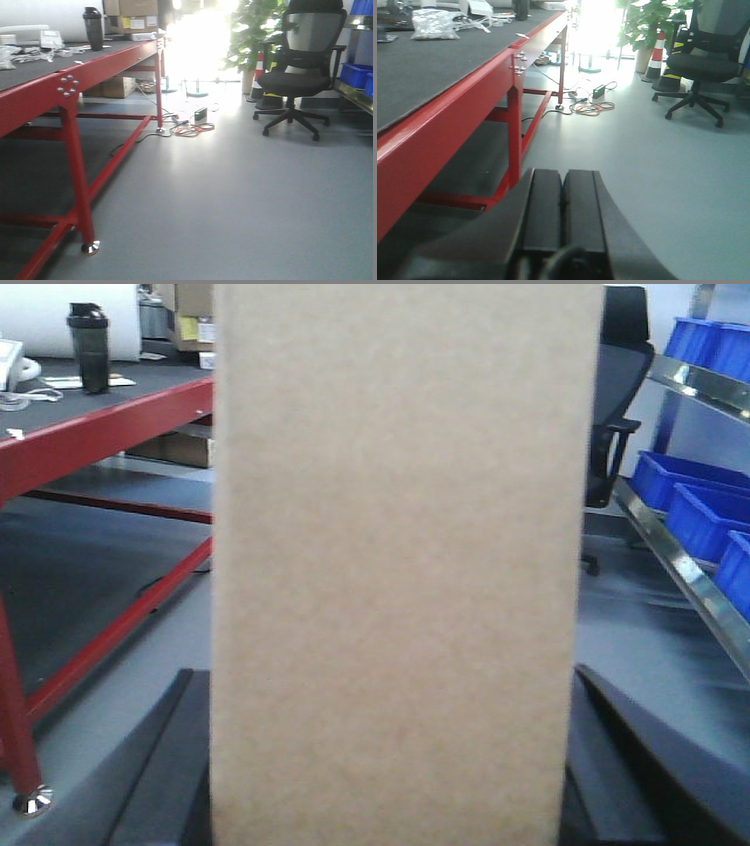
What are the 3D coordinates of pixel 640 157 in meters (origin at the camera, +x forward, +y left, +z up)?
(1.826, -0.531, -0.193)

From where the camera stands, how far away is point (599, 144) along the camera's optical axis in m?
1.989

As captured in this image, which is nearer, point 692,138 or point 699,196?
point 699,196

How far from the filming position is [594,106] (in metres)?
2.549

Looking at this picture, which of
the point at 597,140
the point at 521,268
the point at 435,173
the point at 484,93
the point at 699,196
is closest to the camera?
the point at 521,268

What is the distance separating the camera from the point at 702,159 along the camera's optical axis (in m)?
1.847

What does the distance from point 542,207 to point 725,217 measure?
159.2cm

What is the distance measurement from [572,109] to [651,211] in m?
1.267

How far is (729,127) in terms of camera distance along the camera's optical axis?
2.312 meters

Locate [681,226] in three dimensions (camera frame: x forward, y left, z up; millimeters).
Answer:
(1328, -575, -459)

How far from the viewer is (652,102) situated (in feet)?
8.912

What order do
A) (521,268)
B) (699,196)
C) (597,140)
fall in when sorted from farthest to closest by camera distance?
(597,140), (699,196), (521,268)

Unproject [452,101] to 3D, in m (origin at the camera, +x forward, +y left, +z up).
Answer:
(0.489, 0.176, 0.043)

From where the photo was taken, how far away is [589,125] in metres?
2.234

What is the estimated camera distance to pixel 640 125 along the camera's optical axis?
7.405ft

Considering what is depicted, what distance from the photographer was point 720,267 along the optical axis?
3.759 ft

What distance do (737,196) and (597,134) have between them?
0.922 m

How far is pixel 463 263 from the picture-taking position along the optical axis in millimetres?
60

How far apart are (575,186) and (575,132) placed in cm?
203.4

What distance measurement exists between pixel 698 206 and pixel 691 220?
117mm

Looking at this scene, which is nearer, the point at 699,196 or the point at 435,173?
the point at 435,173

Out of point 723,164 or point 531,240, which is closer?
point 531,240

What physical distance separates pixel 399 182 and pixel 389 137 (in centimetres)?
5.6
